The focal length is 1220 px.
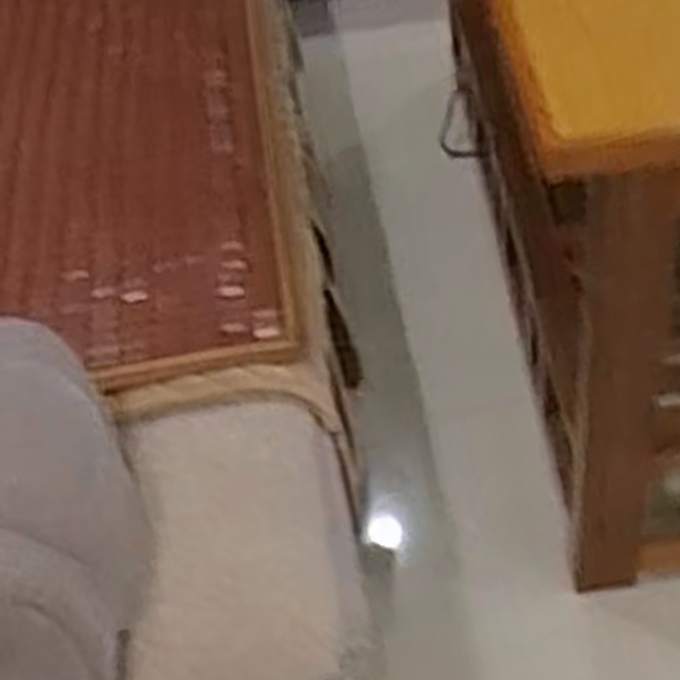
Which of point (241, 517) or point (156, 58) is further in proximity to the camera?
point (156, 58)

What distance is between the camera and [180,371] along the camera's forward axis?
1.214 meters

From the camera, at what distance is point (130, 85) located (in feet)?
5.603

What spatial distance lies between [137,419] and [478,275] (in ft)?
3.737

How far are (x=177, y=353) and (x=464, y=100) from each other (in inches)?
43.04

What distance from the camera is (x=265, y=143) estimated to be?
1451mm

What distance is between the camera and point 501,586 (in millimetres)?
1514

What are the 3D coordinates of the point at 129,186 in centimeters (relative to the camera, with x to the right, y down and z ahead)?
(-25.5, -18.5, 147.8)

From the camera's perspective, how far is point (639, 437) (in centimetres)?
130.9

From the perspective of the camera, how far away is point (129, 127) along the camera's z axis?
159.5 centimetres

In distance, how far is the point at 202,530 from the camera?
110.2 centimetres

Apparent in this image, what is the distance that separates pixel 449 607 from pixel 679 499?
328 millimetres

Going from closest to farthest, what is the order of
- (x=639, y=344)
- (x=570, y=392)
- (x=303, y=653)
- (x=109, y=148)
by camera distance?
(x=303, y=653)
(x=639, y=344)
(x=570, y=392)
(x=109, y=148)

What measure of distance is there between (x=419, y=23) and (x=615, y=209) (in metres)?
1.313

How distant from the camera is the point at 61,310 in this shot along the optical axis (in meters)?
1.305

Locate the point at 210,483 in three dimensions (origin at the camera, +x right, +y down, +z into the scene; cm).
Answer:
(-12.0, 13.3, 113.4)

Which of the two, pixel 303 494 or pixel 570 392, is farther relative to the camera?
pixel 570 392

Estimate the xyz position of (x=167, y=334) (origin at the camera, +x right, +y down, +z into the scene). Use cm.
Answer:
(-18.0, -0.6, 127.6)

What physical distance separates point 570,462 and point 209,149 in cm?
56.6

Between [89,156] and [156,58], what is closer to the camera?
[89,156]

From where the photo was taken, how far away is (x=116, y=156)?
1.566m

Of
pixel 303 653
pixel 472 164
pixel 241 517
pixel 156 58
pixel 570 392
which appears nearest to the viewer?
pixel 303 653

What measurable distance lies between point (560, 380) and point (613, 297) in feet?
0.607
